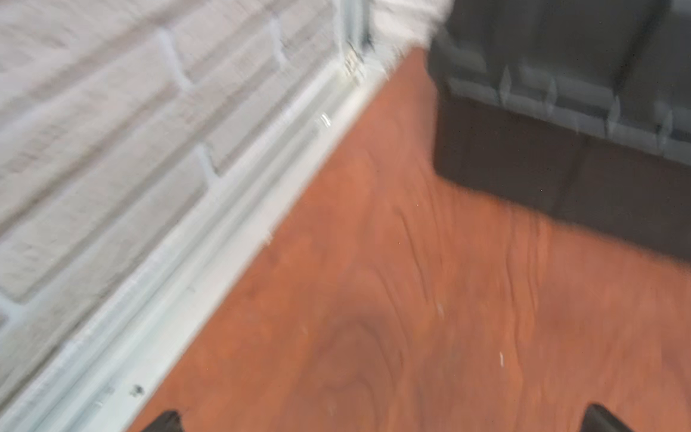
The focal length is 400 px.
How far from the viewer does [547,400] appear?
0.229 metres

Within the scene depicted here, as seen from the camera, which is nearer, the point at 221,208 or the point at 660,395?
the point at 660,395

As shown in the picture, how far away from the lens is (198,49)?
0.976 feet

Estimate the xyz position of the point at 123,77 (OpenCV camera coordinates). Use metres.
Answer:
(-0.134, -0.080, 0.257)

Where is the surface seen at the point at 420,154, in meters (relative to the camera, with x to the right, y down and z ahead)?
(0.070, -0.053, 0.359)

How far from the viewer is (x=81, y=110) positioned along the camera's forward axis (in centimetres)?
24.3

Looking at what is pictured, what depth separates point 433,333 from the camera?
25.9 centimetres

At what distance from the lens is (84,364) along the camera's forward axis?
0.924ft

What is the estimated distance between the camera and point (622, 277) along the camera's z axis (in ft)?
0.883

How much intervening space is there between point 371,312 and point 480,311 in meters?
0.072

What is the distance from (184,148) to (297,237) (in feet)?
0.349

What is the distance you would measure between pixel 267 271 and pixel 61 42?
17.2cm

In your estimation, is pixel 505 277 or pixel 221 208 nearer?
pixel 505 277

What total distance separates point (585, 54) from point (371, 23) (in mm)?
323

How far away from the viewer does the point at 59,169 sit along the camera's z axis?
0.245 meters

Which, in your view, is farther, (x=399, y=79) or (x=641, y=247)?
(x=399, y=79)

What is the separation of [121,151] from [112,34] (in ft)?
0.224

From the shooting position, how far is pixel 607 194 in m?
0.258

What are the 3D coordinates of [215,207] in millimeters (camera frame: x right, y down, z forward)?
(-105, -7, 344)

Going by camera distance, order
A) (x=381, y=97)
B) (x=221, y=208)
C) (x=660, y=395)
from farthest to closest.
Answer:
(x=381, y=97) > (x=221, y=208) > (x=660, y=395)

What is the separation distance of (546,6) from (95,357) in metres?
0.349

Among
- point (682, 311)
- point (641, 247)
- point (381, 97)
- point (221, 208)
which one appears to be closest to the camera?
point (682, 311)

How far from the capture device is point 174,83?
29.1 centimetres
